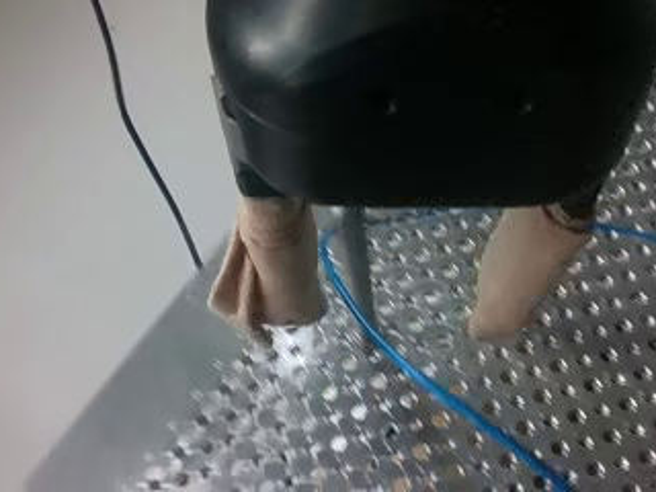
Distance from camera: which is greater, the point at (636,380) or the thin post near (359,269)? The point at (636,380) is more distant.
